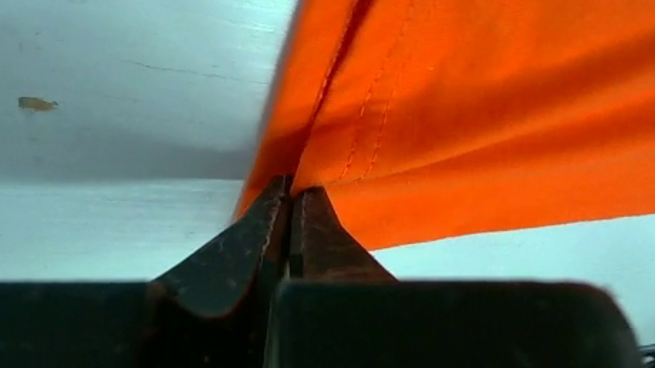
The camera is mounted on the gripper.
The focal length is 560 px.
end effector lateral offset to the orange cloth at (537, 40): 6.1cm right
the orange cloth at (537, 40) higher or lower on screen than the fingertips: higher
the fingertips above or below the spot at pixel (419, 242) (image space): above
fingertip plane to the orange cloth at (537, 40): 2.6cm
